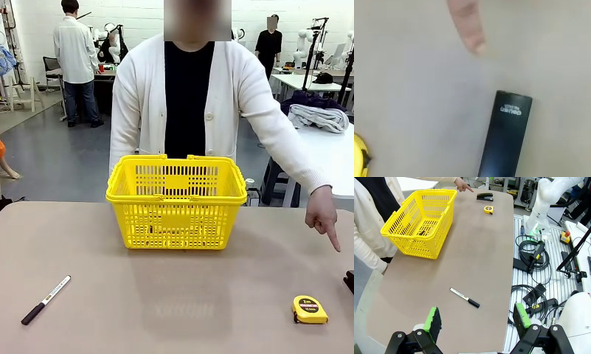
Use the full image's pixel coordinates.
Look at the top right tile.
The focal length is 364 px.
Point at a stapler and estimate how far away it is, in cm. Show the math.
Position in the image: (501, 160)
Opposite edges: (481, 158), (516, 166)
Span in the image = sqrt((516 - 481)**2 + (166 - 158)**2) = 36 px
Actual span ~ 2.8 cm
Depth = focal length * actual span / span in the image = 364 * 2.8 / 36 = 28.3 cm
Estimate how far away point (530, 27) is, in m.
0.31
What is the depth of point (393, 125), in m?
0.33
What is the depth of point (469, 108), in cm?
32.3
